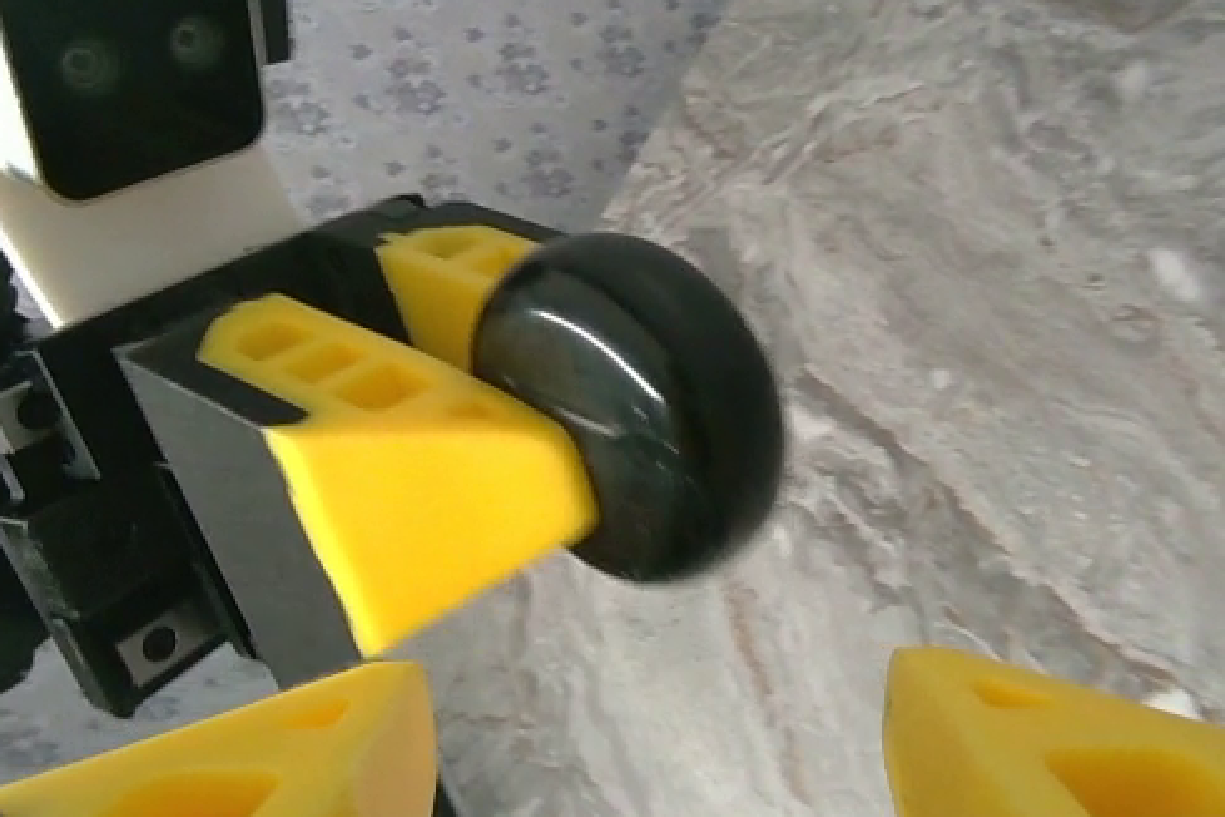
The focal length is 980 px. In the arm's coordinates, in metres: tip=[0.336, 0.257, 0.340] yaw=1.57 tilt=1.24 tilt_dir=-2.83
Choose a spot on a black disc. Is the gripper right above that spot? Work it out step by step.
Black disc: pixel (607, 334)
Going straight down, the gripper lands: below the image
Error right in the image ≈ 0.004 m
Error up in the image ≈ 0.037 m
Image right, in the arm's axes = (cos(yaw), sin(yaw)) = (cos(1.57), sin(1.57)) = (0.001, 1.000)
Image up, in the arm's axes = (-sin(yaw), cos(yaw)) = (-1.000, 0.001)
Move = error right × image right + error up × image up = 0.004 × (0.001, 1.000) + 0.037 × (-1.000, 0.001) = (-0.037, 0.004) m
Target = tip + move = (0.336, 0.257) + (-0.037, 0.004) = (0.299, 0.261) m
Distance to move = √((-0.037)² + 0.004²) = 0.037 m
Lined up (within 0.02 m)? 0.037 ≥ 0.02, so no
